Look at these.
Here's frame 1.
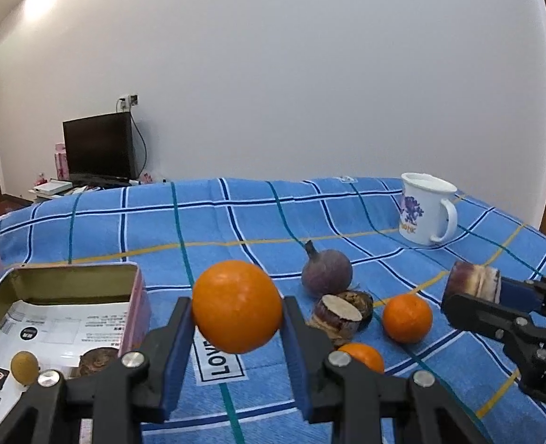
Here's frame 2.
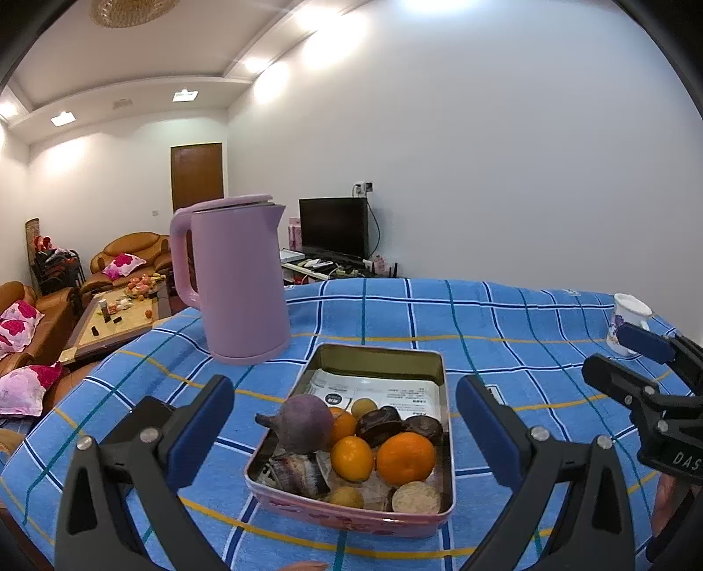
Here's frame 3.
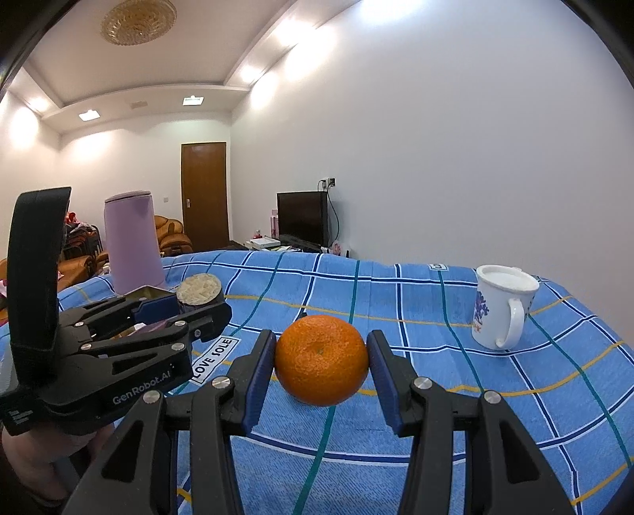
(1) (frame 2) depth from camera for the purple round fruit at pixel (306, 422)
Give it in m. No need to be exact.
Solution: ~0.18 m.
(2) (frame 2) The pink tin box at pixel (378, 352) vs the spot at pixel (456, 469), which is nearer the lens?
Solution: The spot at pixel (456, 469).
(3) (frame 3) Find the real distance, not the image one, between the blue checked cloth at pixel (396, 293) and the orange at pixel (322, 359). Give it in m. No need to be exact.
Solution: ~0.32 m.
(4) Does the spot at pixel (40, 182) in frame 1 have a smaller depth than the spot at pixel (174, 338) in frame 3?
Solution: No.
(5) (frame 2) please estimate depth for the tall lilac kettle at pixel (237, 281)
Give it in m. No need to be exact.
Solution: ~0.33 m.
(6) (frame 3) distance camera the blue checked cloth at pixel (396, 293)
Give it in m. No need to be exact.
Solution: ~0.39 m.
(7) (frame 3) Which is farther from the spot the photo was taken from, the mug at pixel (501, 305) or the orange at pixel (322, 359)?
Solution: The mug.
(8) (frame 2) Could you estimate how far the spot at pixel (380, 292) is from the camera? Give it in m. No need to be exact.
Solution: ~0.47 m.
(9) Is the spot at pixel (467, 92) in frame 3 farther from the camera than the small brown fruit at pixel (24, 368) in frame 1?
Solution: Yes.
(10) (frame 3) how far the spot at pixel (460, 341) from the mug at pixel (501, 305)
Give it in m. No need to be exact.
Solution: ~0.08 m.
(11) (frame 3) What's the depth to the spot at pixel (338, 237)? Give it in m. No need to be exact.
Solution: ~1.97 m.
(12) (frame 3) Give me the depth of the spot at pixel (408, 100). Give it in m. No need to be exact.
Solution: ~1.16 m.
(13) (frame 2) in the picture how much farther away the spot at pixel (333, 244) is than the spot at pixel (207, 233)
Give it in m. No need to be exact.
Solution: ~1.80 m.
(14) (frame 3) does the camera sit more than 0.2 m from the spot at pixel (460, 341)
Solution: Yes.
